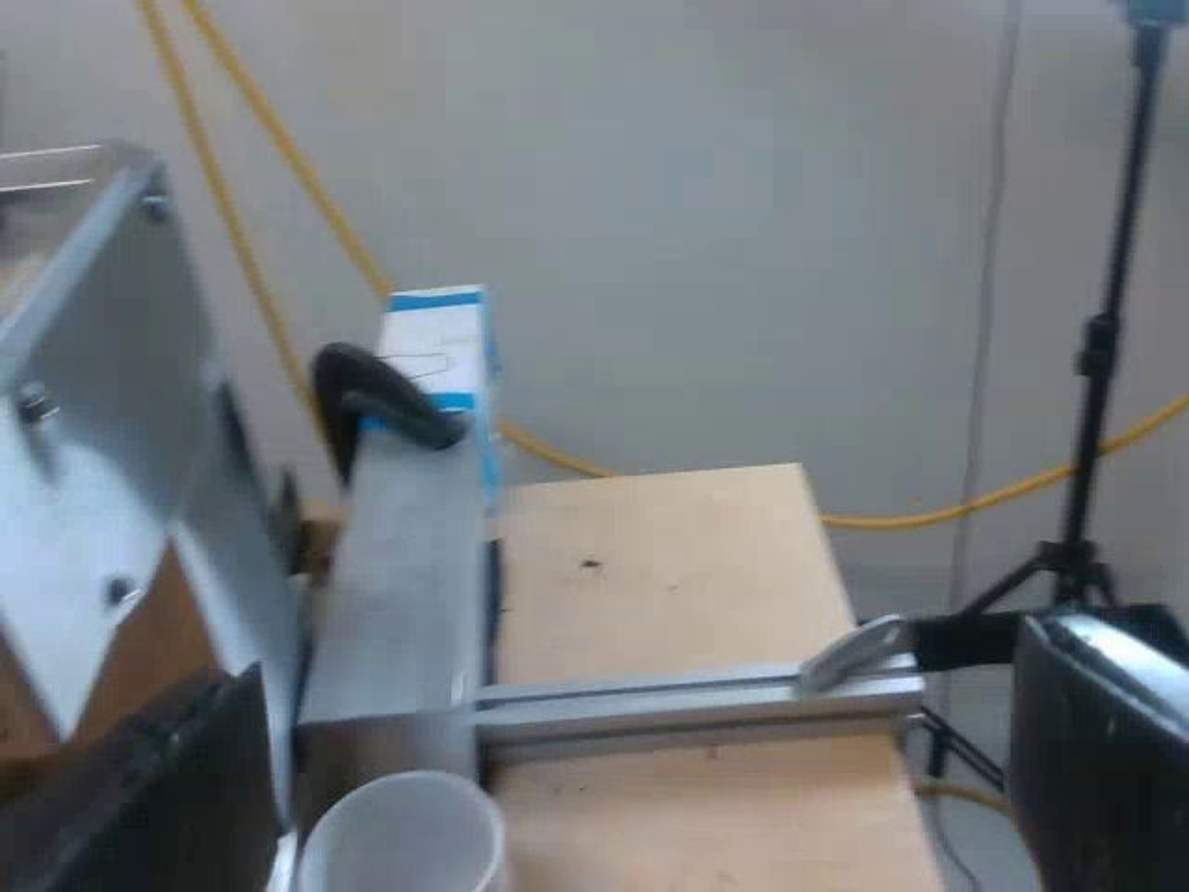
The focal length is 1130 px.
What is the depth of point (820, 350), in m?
1.30
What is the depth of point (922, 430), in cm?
135.4
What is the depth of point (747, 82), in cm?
113.3
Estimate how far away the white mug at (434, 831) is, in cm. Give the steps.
True size ≈ 7.9 cm
Opposite edges: (313, 831), (502, 831)
Size in pixels = 502 − 313 = 189 px
Distance = focal length × true size / size in pixels = 1130 × 7.9 / 189 = 47.2 cm
